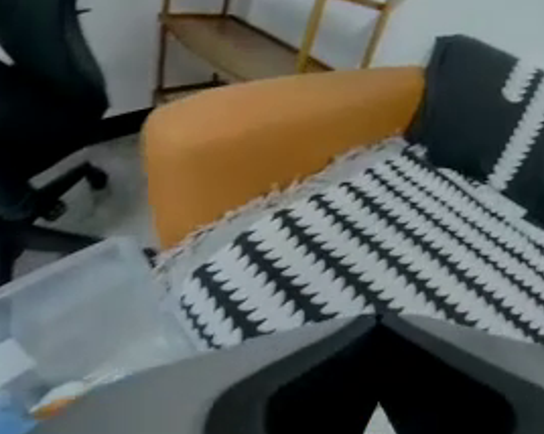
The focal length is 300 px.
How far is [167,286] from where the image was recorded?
1.508 feet

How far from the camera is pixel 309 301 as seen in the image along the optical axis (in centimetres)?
39.8

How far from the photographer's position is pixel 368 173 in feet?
1.850

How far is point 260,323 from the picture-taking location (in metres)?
0.392

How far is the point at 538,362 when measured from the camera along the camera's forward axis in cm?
5.4

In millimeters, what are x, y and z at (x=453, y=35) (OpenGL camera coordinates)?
(369, 392, -503)

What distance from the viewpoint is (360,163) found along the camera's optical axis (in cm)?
59.4

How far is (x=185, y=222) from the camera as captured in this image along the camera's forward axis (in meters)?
0.473

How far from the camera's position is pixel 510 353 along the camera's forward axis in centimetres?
6.1

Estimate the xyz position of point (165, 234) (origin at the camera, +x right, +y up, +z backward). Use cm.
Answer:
(-16.0, -2.7, -48.2)

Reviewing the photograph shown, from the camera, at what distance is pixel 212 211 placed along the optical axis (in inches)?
19.17
